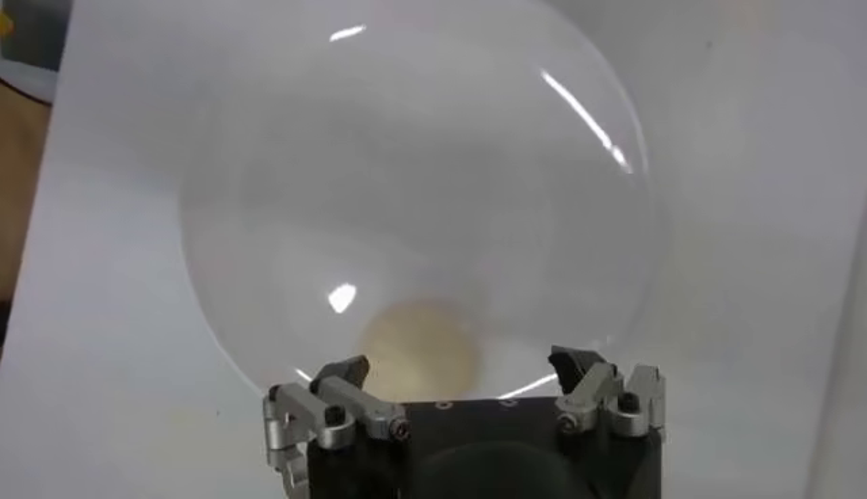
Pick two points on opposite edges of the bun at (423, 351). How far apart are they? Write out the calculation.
Physical span ≈ 8.3 cm
Opposite edges: (359, 351), (478, 351)
Span in pixels = 478 - 359 = 119 px
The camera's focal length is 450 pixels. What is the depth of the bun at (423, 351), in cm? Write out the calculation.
Distance from the camera = focal length · physical span / span in pixels = 450 · 8.3 / 119 = 31.4 cm
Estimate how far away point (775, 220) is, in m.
0.341
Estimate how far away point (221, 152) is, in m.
0.289
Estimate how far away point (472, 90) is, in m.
0.307
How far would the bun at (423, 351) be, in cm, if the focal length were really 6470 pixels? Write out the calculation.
Distance from the camera = focal length · physical span / span in pixels = 6470 · 8.3 / 119 = 451.3 cm
